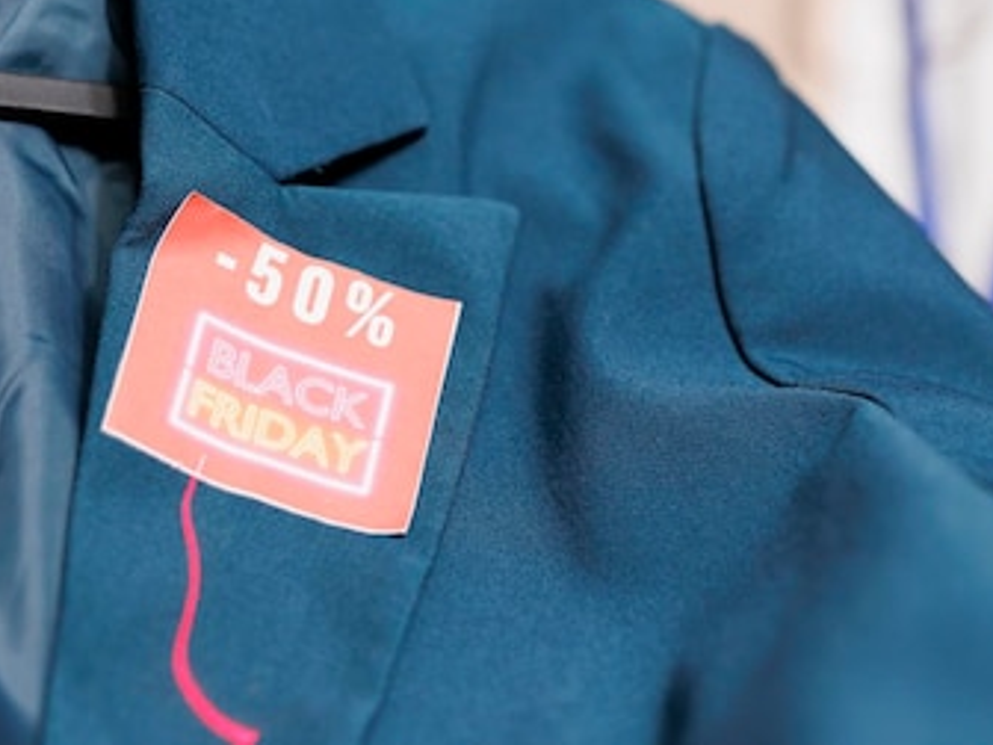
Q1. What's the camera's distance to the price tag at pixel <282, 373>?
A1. Approximately 0.742 metres.

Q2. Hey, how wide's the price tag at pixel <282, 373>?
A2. Approximately 0.078 metres.

